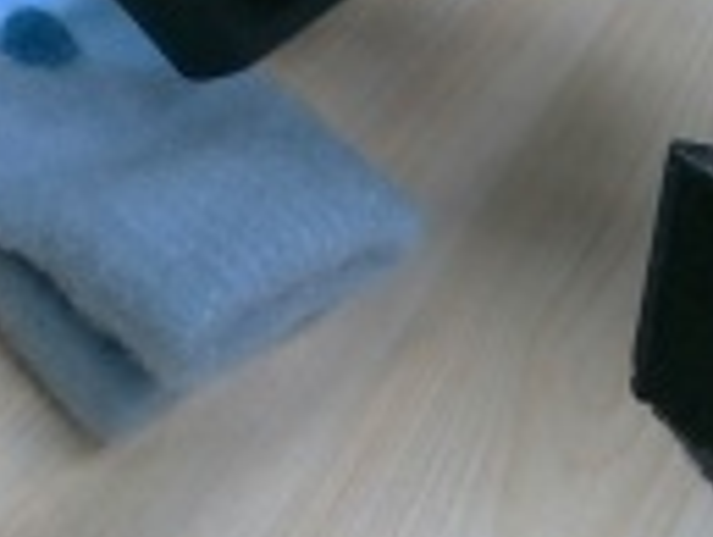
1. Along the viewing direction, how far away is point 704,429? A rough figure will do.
10 cm
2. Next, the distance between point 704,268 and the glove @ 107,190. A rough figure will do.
10 cm
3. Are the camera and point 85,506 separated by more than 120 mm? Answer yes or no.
Yes
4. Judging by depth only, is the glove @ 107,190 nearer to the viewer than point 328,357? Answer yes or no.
Yes
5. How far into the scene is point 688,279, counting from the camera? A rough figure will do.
10 cm
